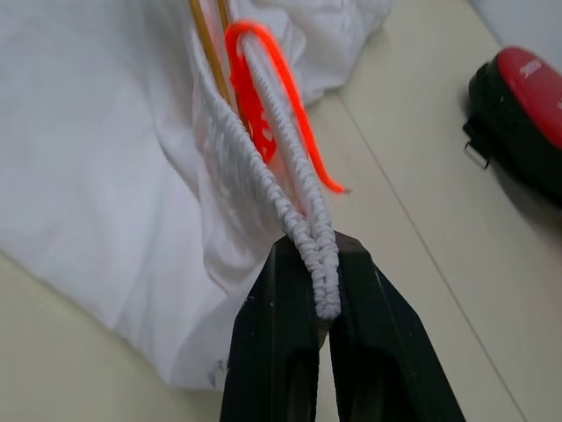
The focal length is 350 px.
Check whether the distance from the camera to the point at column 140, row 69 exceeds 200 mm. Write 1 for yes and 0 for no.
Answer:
1
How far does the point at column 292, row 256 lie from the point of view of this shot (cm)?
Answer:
about 7.0 cm
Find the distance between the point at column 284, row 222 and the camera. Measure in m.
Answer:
about 0.077 m
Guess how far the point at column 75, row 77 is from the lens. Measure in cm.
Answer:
about 22.5 cm
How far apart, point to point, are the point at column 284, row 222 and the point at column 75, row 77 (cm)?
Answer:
about 22.0 cm
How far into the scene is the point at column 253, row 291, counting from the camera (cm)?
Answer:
about 6.6 cm
